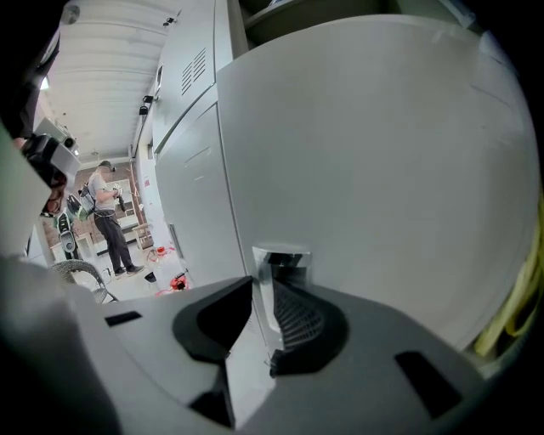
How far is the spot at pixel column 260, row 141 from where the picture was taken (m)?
0.094 meters

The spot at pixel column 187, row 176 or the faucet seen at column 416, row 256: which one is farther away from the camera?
not in this picture

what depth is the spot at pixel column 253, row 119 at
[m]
0.092 meters

